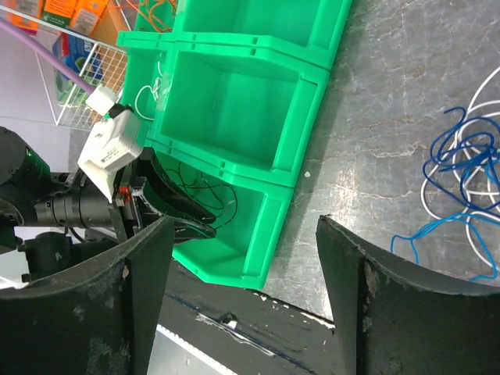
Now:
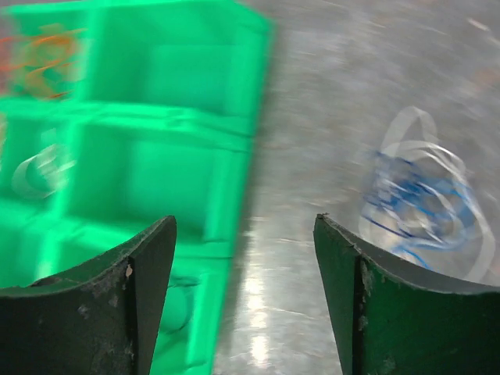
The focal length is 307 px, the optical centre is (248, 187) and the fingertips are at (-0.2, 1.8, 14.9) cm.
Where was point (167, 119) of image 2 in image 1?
[247, 47]
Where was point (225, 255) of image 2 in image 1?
[288, 184]
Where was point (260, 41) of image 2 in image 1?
out of view
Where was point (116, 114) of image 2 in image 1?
[204, 42]
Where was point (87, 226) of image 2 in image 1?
[173, 144]
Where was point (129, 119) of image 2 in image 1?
[214, 47]
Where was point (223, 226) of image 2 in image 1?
[288, 157]
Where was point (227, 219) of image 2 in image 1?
[293, 151]
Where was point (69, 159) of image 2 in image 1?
[168, 84]
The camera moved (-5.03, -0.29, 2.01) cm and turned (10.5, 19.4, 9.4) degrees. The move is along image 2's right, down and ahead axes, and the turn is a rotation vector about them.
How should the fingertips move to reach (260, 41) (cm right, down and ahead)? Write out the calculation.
In image 1: out of view, so can't triangulate
Estimated depth: about 30.0 cm
Right of the camera = (x - centre x) * depth / focal length = (260 - 248) * 30.0 / 307 = 1.2 cm
Down from the camera = (y - centre y) * depth / focal length = (41 - 187) * 30.0 / 307 = -14.3 cm
From the fingertips = (right, down, depth) - fingertips = (1.2, -14.3, 30.0) - (-0.2, 1.8, 14.9) = (1.4, -16.1, 15.1) cm
Would closing now pinch that exact spot? no
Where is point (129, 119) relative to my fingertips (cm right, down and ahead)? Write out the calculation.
In image 1: (214, 47)
Lens distortion: small
Corrected for the turn = (214, 47) rotated by (-10.5, -19.4, -9.4) degrees = (87, 116)
Parallax in x = 87 - 129 = -42 px
Pixels from centre = 87 - 248 = -161 px
Depth = (focal length * move right - pixels from centre * move ahead) / parallax = (307 * (-5.03) - (-161) * 2.01) / (-42) = (-1544.21 - (-323.61)) / (-42) = -1220.6 / (-42) = 29.1 cm
Right of the camera: about -11.4 cm
Down from the camera: about -6.5 cm
From the fingertips = (right, down, depth) - fingertips = (-11.4, -6.5, 29.1) - (-0.2, 1.8, 14.9) = (-11.2, -8.3, 14.2) cm
Would closing now pinch that exact spot? no
